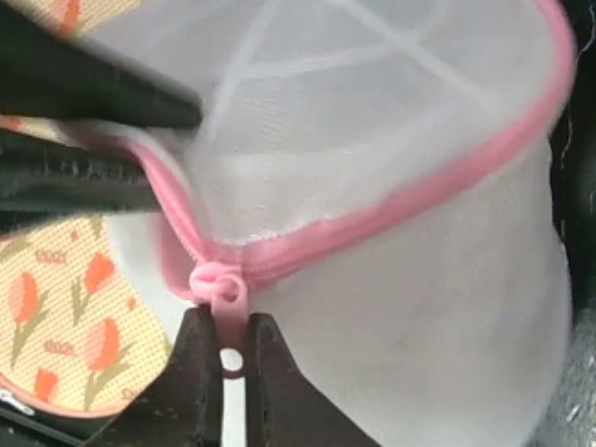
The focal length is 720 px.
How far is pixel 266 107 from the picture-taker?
0.542 ft

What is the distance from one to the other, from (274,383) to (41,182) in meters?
0.070

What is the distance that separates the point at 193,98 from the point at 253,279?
0.052 metres

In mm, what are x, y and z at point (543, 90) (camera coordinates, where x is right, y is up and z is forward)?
(59, 32, 177)

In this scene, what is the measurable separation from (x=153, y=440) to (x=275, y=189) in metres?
0.078

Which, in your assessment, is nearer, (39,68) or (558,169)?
(39,68)

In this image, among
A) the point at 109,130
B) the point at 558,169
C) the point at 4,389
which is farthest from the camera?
the point at 4,389

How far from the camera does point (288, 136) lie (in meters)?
0.159

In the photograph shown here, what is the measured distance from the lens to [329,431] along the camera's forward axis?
84 millimetres

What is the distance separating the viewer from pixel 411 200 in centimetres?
15.2

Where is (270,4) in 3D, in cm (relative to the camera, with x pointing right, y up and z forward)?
(-0.7, 5.7, 18.8)

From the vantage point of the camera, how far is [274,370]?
10.6 centimetres

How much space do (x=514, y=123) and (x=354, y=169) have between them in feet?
0.138

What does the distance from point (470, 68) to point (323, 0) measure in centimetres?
4.2

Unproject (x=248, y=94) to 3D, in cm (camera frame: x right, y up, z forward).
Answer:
(-1.2, 3.0, 16.9)

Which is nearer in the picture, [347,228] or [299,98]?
[347,228]

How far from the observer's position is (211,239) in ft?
0.465

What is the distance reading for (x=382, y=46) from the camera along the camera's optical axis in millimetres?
174

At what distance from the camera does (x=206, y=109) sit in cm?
16.8

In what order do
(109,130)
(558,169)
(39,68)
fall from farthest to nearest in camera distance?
(558,169) → (109,130) → (39,68)

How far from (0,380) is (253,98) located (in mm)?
320

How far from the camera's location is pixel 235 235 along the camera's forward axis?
143 mm

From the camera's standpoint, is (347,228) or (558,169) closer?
(347,228)
